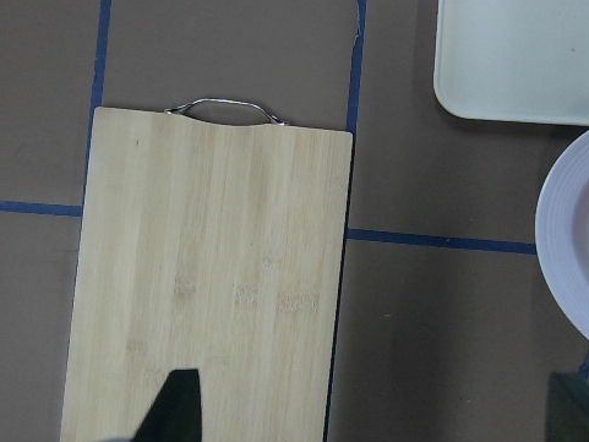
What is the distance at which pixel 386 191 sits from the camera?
1.750 ft

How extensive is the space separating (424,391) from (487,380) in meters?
0.061

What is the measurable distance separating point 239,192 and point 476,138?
229 millimetres

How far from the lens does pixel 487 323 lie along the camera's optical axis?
0.534 meters

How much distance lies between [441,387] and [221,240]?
249 mm

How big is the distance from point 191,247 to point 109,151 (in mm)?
117

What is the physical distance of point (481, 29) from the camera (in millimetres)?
522

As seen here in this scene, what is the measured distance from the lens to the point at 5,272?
0.548 metres

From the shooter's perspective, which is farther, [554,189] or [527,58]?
[527,58]

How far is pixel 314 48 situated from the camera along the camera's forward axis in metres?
0.530

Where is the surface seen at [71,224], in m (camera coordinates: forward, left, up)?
(0.544, 0.210, -0.003)

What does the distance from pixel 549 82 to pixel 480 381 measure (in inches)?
11.39

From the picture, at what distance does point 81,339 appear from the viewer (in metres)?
0.538

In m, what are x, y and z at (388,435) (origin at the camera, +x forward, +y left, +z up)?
(0.543, -0.089, -0.202)

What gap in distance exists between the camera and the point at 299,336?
53.1 cm

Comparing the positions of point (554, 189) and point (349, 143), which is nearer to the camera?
point (554, 189)

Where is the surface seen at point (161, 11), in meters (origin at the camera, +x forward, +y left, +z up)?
(0.534, 0.126, 0.198)

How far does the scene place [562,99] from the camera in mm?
522

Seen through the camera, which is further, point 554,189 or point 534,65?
point 534,65

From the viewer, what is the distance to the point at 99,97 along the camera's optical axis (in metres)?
0.538

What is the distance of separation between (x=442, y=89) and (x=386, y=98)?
53 millimetres
